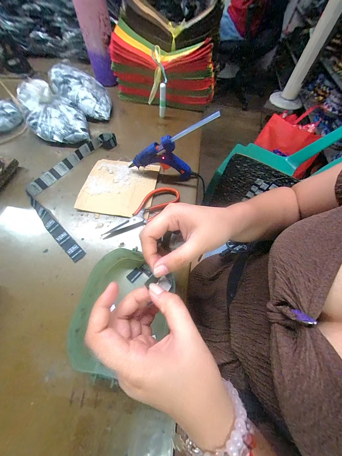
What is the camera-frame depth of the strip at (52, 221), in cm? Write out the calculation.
Edge pixels: (111, 132), (73, 262)
Actual size across the view ≈ 29.8 cm
Size in pixels = √((111 − 73)² + (262 − 132)²) = 135 px
Focal length ≈ 160 px
Distance from the camera = focal length × actual size ÷ size in pixels = 160 × 29.8 ÷ 135 = 35.3 cm
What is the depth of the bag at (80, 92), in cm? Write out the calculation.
Edge pixels: (51, 67), (110, 115)
Actual size across the view ≈ 21.8 cm
Size in pixels = √((110 − 51)² + (115 − 67)²) = 76 px
Distance from the camera = focal length × actual size ÷ size in pixels = 160 × 21.8 ÷ 76 = 45.9 cm
